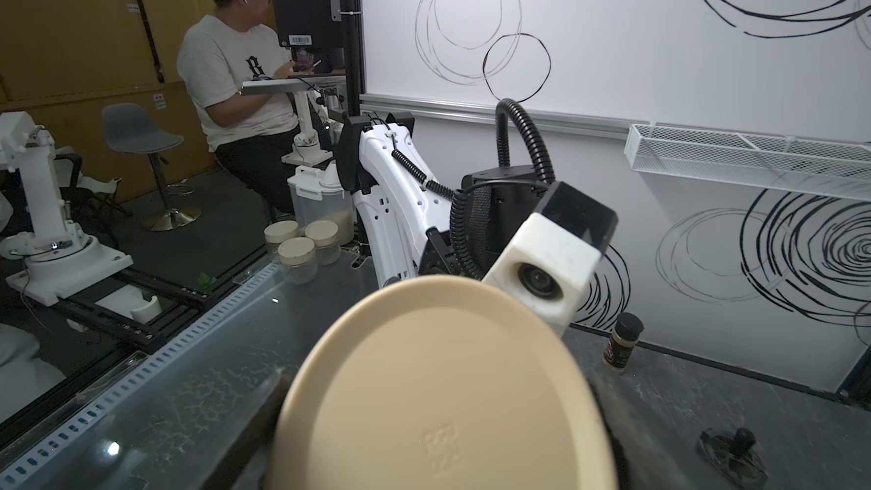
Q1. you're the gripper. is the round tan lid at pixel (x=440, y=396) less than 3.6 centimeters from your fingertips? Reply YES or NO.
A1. YES

